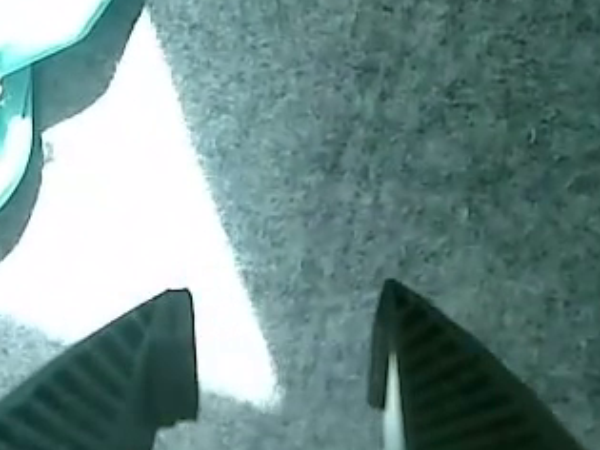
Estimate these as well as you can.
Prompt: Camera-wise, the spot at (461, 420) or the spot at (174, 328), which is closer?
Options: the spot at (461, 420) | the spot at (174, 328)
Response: the spot at (461, 420)

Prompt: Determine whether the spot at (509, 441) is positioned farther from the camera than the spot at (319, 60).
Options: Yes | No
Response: No

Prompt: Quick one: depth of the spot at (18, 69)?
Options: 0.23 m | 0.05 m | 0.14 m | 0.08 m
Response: 0.23 m

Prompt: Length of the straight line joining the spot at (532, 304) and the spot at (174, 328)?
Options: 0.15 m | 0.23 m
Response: 0.15 m

